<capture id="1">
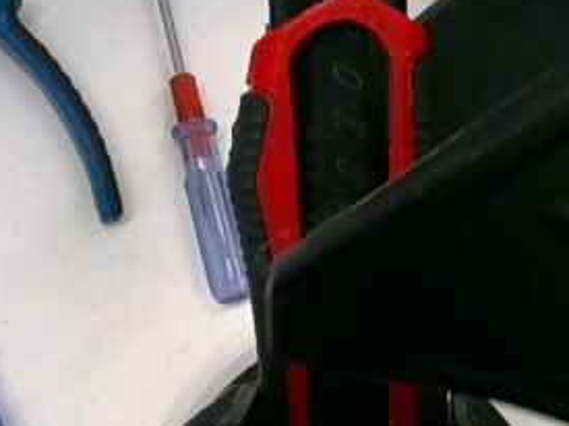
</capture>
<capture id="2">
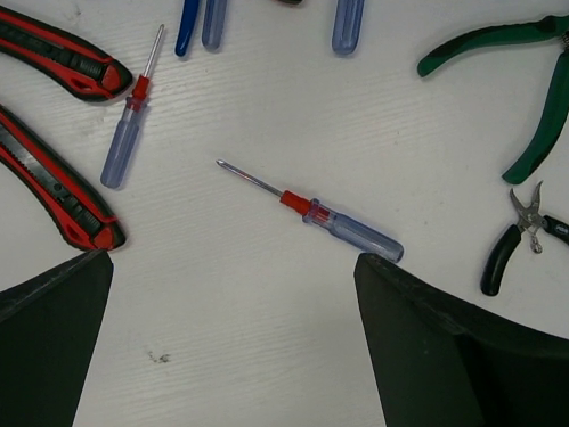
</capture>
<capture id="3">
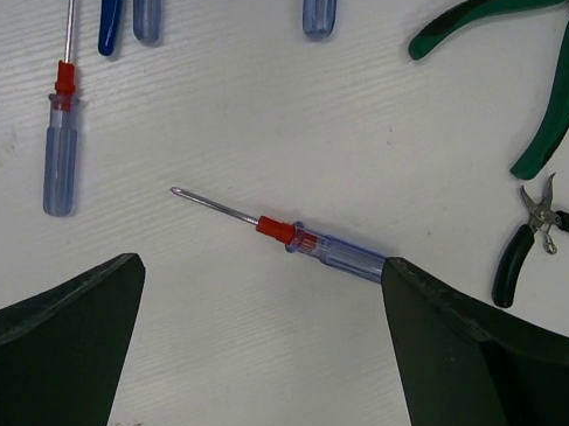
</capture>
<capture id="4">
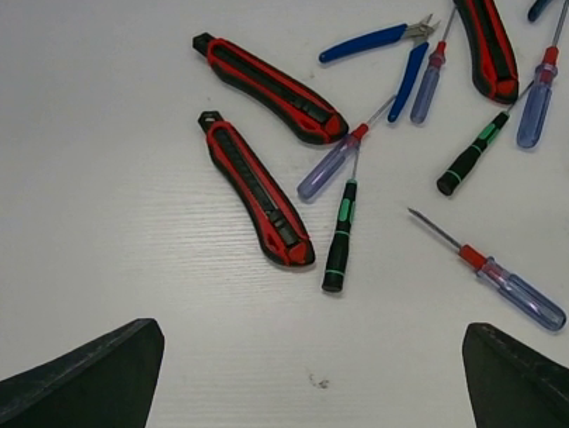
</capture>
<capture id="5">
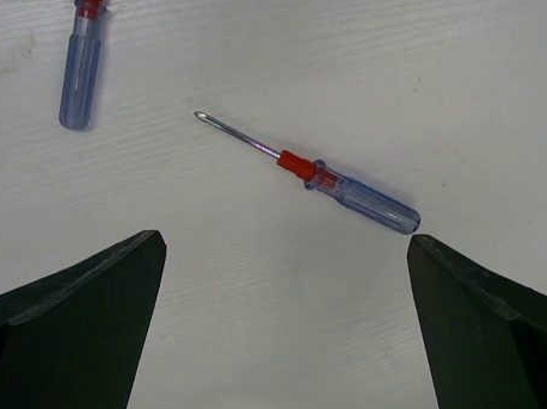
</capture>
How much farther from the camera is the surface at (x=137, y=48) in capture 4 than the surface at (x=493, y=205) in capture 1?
45.0 centimeters.
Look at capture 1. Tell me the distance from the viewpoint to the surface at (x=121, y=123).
37.3 centimeters.
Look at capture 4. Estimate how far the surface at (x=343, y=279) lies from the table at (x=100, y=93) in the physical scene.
27.2 centimeters.
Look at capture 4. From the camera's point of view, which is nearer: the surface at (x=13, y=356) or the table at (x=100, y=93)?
The surface at (x=13, y=356).
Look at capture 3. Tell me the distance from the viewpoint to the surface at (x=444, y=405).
9.8 centimeters.
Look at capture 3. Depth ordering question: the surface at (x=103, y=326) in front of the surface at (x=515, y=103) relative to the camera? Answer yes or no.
Yes.
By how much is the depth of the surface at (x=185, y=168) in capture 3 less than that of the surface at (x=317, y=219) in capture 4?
19.2 centimeters.
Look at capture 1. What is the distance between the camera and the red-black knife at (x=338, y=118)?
12.8 centimeters.
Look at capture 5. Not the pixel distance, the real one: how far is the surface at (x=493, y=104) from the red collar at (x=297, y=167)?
14.2 centimeters.
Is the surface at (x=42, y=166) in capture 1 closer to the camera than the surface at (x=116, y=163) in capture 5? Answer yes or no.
No.
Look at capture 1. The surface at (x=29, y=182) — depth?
35.6 centimeters.
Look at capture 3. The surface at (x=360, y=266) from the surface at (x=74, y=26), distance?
22.0 centimeters.
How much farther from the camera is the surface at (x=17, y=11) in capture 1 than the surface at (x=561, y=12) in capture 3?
6.2 centimeters.
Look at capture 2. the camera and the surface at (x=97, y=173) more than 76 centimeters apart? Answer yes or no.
No.
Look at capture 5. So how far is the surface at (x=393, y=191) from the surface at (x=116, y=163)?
17.4 centimeters.
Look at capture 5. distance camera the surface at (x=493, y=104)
30.2 centimeters.
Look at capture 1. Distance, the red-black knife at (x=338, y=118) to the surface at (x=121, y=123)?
25.9 centimeters.
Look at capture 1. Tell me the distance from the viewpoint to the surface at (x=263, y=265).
12.7 centimeters.
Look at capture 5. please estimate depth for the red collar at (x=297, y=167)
27.9 centimeters.
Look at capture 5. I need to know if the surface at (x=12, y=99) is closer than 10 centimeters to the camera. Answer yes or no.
No.
